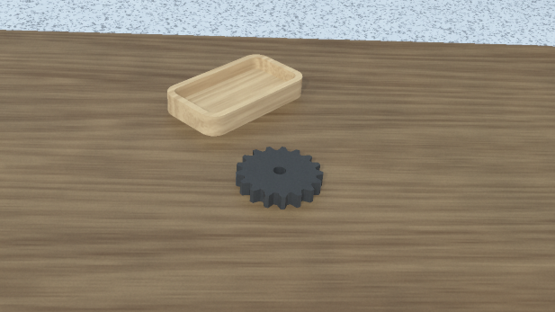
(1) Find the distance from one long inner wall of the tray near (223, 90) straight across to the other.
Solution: 0.034 m
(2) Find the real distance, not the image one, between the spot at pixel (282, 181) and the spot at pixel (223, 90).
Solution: 0.096 m
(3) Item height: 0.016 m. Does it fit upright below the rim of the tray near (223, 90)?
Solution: no
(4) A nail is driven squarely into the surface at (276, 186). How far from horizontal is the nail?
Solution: 90°
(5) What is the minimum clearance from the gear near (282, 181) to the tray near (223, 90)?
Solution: 0.029 m
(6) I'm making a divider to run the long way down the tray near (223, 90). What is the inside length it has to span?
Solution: 0.067 m
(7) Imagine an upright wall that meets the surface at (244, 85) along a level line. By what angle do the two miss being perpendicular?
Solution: 0°
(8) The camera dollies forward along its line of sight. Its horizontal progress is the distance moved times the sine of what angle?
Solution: 56°
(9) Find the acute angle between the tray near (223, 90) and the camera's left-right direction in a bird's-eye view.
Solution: 47°
